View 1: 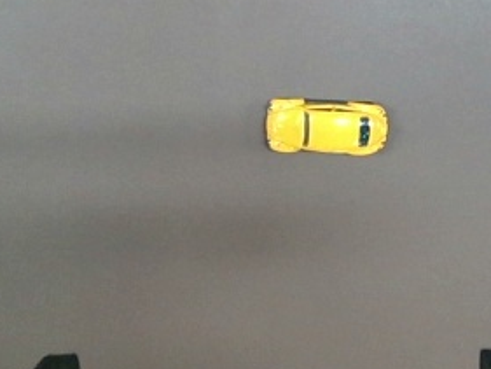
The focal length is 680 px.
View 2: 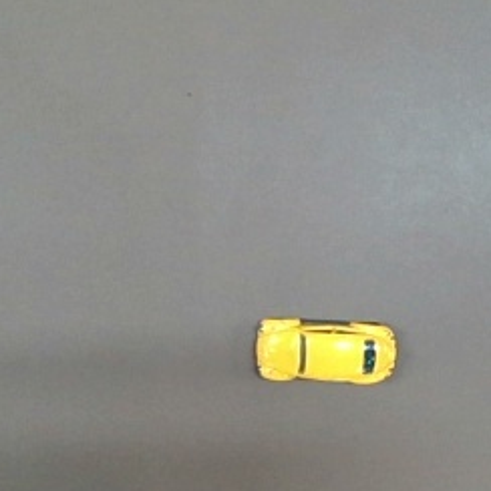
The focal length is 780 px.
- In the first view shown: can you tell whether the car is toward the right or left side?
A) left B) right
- B)
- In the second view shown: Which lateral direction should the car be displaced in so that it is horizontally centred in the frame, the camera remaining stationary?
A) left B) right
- A)
